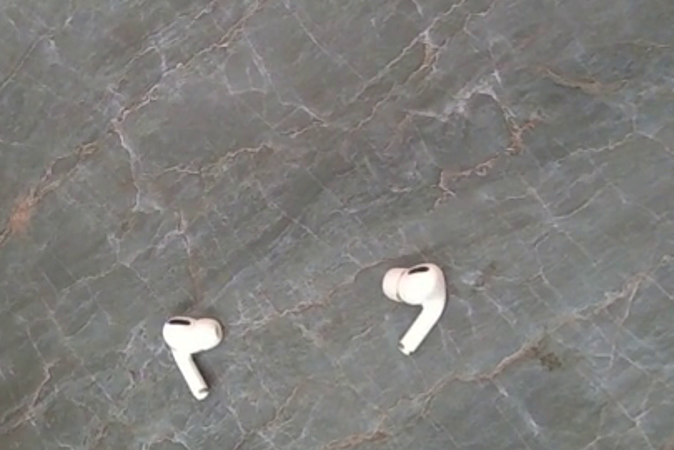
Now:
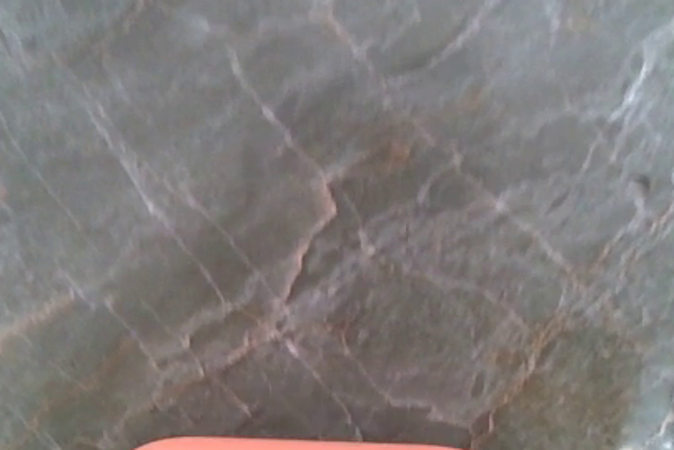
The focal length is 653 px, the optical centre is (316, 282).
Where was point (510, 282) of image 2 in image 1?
[95, 404]
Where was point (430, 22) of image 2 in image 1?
[78, 321]
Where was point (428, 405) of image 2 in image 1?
[70, 447]
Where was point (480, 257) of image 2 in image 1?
[87, 395]
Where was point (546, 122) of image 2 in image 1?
[106, 352]
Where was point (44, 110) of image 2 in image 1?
out of view
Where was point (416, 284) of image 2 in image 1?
[69, 403]
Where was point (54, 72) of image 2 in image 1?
out of view
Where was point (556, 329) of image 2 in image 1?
[108, 421]
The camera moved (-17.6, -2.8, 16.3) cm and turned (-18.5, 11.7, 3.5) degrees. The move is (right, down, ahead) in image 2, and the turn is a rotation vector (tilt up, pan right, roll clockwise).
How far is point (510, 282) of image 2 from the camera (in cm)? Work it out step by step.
In image 1: (95, 404)
Lens distortion: small
With the camera's turn undone = (95, 404) rotated by (18.5, -11.7, -3.5) degrees = (-62, 211)
Shift in x = -62 - 510 = -572 px
Pixels from centre = -62 - 316 = -378 px
Depth = (focal length * move right - pixels from centre * move ahead) / shift = (653 * (-17.6) - (-378) * 16.3) / (-572) = (-11492.8 - (-6161.4)) / (-572) = -5331.4 / (-572) = 9.3 cm
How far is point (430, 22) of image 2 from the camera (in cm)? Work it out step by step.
In image 1: (78, 321)
Lens distortion: small
With the camera's turn undone = (78, 321) rotated by (18.5, -11.7, -3.5) degrees = (-103, 119)
Shift in x = -103 - 430 = -533 px
Pixels from centre = -103 - 316 = -419 px
Depth = (focal length * move right - pixels from centre * move ahead) / shift = (653 * (-17.6) - (-419) * 16.3) / (-533) = (-11492.8 - (-6829.7)) / (-533) = -4663.1 / (-533) = 8.7 cm
